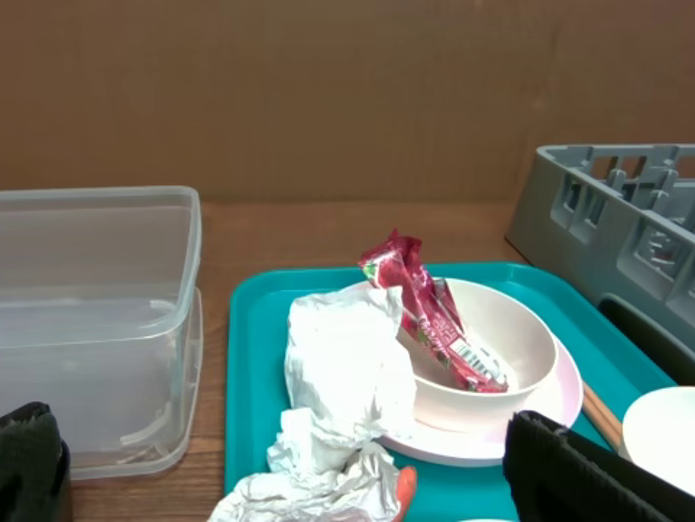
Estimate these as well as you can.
If the white bowl near <500, 348> gets towed away from the middle of the image, which side goes last, right or left?
=> Left
Suppose the image is cut in two down the middle and only the left piece is saved. Is the part of the white bowl near <500, 348> in the saved piece?
=> No
